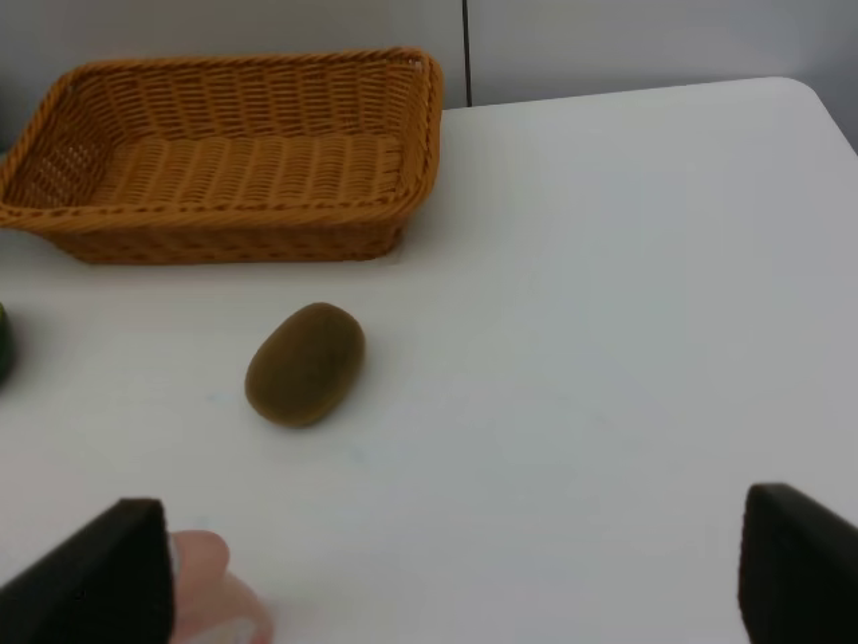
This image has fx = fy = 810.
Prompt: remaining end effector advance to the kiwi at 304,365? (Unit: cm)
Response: approx. 31.4 centimetres

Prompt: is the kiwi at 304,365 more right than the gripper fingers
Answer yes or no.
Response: no

